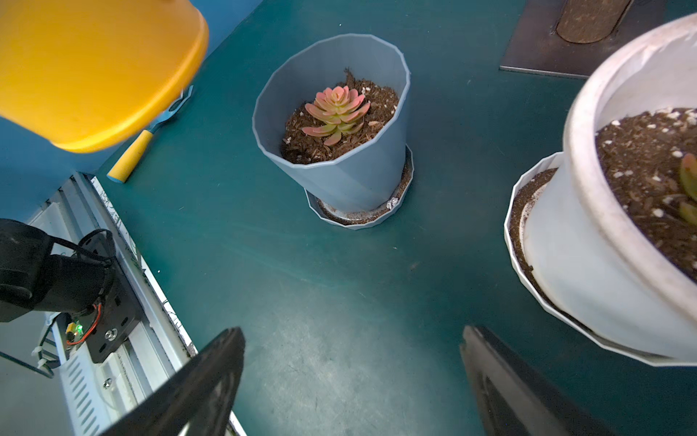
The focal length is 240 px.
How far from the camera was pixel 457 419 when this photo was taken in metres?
0.199

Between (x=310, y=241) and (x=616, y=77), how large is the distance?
277mm

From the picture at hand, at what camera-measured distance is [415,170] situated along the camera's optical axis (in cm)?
30.2

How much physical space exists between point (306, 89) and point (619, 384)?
356 millimetres

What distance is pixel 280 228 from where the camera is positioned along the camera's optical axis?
0.319 m

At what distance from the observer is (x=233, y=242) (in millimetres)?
330

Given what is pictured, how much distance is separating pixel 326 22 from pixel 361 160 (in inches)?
17.32

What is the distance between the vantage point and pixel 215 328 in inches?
11.29

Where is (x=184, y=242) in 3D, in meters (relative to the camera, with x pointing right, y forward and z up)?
(-0.236, 0.352, -0.050)

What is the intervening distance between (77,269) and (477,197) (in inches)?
19.81

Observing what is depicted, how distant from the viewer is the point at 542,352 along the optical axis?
7.94 inches

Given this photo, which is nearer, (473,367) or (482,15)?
(473,367)

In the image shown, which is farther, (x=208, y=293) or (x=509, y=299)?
(x=208, y=293)

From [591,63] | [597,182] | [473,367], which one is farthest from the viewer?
[591,63]

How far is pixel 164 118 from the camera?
49.0 centimetres

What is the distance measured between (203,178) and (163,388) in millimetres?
396

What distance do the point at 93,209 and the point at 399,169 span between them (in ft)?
1.802

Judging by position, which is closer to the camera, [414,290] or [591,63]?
[414,290]

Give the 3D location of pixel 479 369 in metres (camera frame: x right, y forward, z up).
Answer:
(0.045, 0.083, -0.052)

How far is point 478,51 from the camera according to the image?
1.158ft

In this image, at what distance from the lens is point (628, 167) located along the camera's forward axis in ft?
0.509

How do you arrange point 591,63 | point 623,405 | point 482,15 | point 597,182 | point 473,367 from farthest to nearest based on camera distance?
point 482,15 > point 591,63 > point 623,405 > point 597,182 > point 473,367

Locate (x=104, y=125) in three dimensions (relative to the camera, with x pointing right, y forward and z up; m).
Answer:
(-0.110, 0.109, 0.033)
